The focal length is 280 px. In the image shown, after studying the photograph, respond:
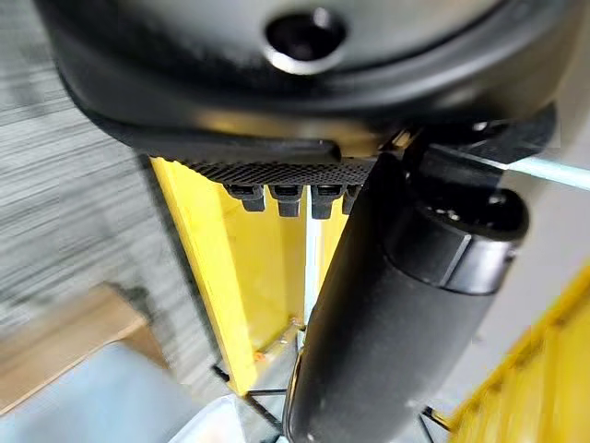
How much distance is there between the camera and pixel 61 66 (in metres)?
0.049

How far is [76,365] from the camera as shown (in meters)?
0.552

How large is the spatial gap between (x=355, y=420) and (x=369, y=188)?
64 mm

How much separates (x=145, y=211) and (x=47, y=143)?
0.269 meters

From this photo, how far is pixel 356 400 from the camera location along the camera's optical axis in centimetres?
7.6

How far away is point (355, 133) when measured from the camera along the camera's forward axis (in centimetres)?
5.5

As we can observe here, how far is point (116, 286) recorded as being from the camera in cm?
81.9

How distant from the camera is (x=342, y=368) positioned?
0.241ft

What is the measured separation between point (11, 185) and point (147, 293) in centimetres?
47.6

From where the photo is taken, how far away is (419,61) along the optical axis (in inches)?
1.71

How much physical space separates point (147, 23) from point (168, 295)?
110.8cm

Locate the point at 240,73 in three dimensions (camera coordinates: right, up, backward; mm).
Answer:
(-12, 27, -47)

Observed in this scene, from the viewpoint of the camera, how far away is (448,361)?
0.221 ft

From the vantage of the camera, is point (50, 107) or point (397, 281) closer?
point (397, 281)

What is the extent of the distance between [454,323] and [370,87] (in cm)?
5.1

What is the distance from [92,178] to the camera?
67.5 cm

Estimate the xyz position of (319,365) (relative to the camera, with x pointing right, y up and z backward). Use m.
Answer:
(0.003, -0.037, -0.078)

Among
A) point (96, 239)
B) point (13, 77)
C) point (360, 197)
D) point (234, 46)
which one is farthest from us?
point (96, 239)

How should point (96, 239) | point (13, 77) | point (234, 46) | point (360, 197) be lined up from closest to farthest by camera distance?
point (234, 46) → point (360, 197) → point (13, 77) → point (96, 239)

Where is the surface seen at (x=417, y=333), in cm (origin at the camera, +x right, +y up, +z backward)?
(2.5, -2.3, -6.3)

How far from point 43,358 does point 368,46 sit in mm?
805

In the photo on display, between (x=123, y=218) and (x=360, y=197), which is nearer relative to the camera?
(x=360, y=197)
